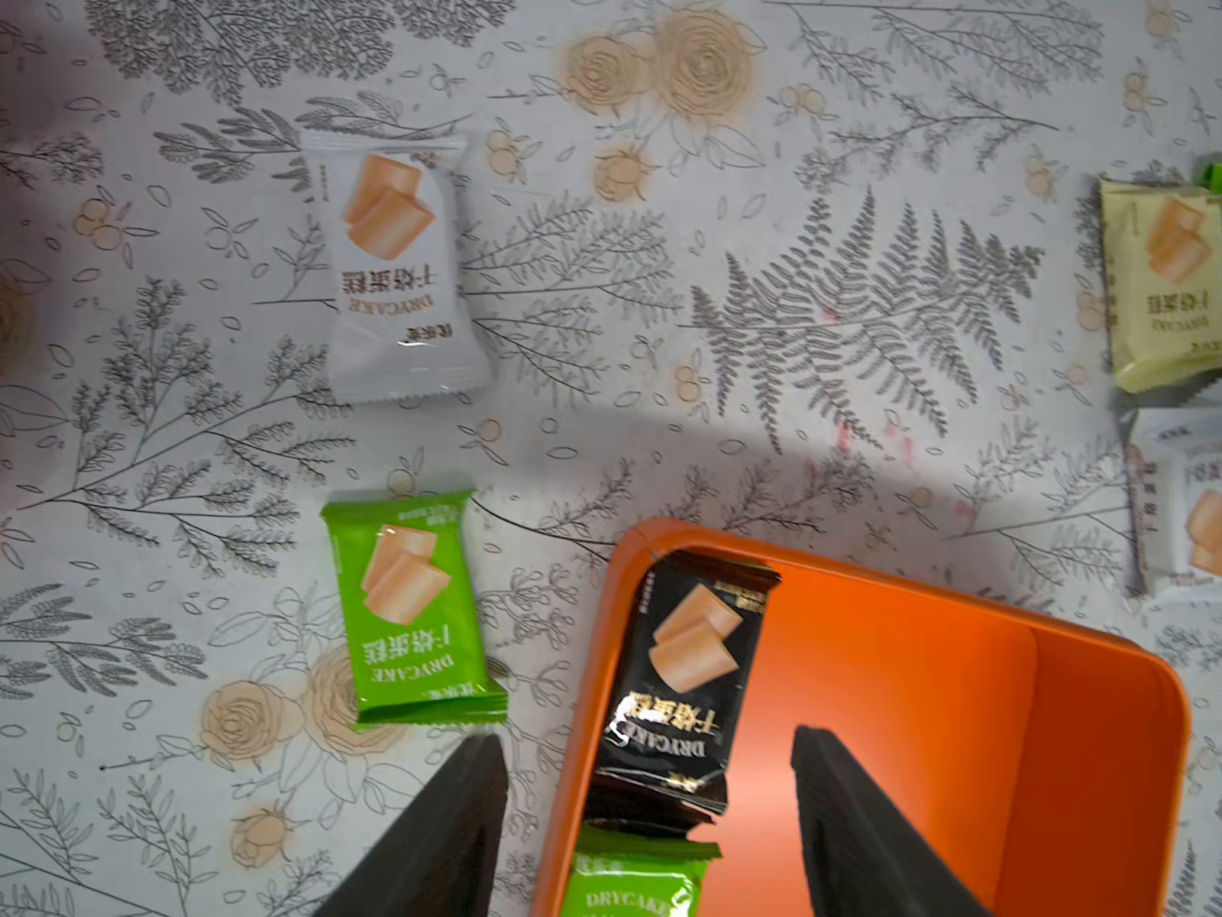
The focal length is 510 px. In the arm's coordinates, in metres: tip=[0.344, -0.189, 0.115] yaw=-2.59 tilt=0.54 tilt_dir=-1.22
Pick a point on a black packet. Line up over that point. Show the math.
Black packet: at (692, 675)
Going straight down, the gripper lands at: (610, 640)
Offset right in the picture: about 0.027 m
Offset up in the picture: about -0.012 m
Picture right, in the arm's axes = (cos(yaw), sin(yaw)) = (cos(-2.59), sin(-2.59)) = (-0.852, -0.524)
Picture up, in the arm's axes = (-sin(yaw), cos(yaw)) = (0.524, -0.852)
Move = offset right * picture right + offset up * picture up = 0.027 * (-0.852, -0.524) + (-0.012) * (0.524, -0.852) = (-0.029, -0.004) m
New position = tip + move = (0.344, -0.189) + (-0.029, -0.004) = (0.315, -0.193) m
Length of the move = sqrt((-0.029)^2 + (-0.004)^2) = 0.029 m
Already lined up (within 0.02 m)? 0.029 >= 0.02, so no
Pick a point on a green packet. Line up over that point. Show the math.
Green packet: at (631, 880)
Going straight down, the gripper lands at: (610, 640)
Offset right in the picture: about 0.006 m
Offset up in the picture: about -0.072 m
Picture right, in the arm's axes = (cos(yaw), sin(yaw)) = (cos(-2.59), sin(-2.59)) = (-0.852, -0.524)
Picture up, in the arm's axes = (-sin(yaw), cos(yaw)) = (0.524, -0.852)
Move = offset right * picture right + offset up * picture up = 0.006 * (-0.852, -0.524) + (-0.072) * (0.524, -0.852) = (-0.043, 0.058) m
New position = tip + move = (0.344, -0.189) + (-0.043, 0.058) = (0.301, -0.131) m
Length of the move = sqrt((-0.043)^2 + 0.058^2) = 0.072 m
Already lined up (within 0.02 m)? 0.072 >= 0.02, so no
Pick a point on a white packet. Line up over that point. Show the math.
White packet: at (399, 264)
Going straight down, the gripper lands at: (610, 640)
Offset right in the picture: about -0.073 m
Offset up in the picture: about 0.119 m
Picture right, in the arm's axes = (cos(yaw), sin(yaw)) = (cos(-2.59), sin(-2.59)) = (-0.852, -0.524)
Picture up, in the arm's axes = (-sin(yaw), cos(yaw)) = (0.524, -0.852)
Move = offset right * picture right + offset up * picture up = -0.073 * (-0.852, -0.524) + 0.119 * (0.524, -0.852) = (0.125, -0.063) m
New position = tip + move = (0.344, -0.189) + (0.125, -0.063) = (0.469, -0.252) m
Length of the move = sqrt(0.125^2 + (-0.063)^2) = 0.140 m
Already lined up (within 0.02 m)? 0.140 >= 0.02, so no
